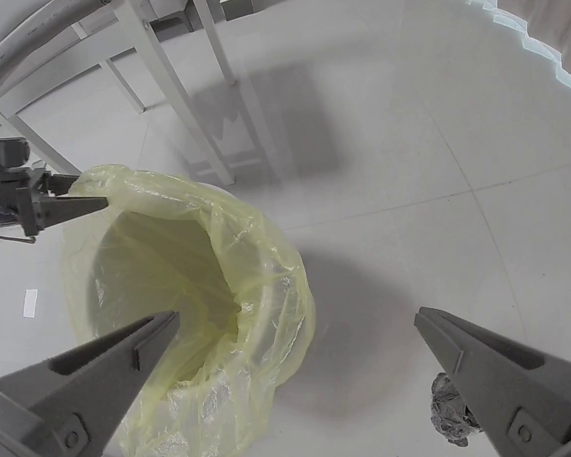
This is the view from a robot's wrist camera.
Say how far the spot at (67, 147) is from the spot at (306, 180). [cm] Around 94.4 centimetres.
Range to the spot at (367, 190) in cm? Estimated at 49.8 centimetres.
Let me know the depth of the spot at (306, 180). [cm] Approximately 53.1 centimetres.
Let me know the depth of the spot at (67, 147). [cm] It's 76.8 centimetres away.
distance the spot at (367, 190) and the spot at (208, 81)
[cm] ~63.3 centimetres
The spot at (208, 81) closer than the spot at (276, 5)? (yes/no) yes
